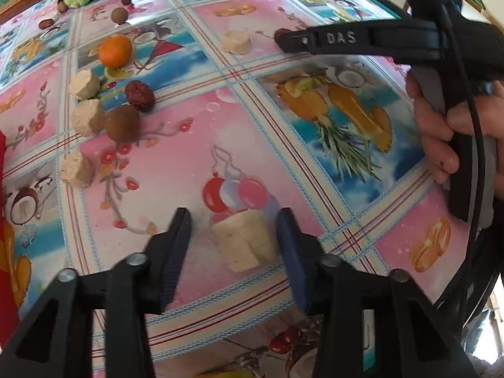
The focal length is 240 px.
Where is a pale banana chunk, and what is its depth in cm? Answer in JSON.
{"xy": [245, 241], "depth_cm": 10.5}
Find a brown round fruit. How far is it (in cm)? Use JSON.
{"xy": [123, 129], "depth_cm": 13.9}
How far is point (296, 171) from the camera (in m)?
0.140
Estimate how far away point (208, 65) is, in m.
0.191
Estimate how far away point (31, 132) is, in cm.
15.7
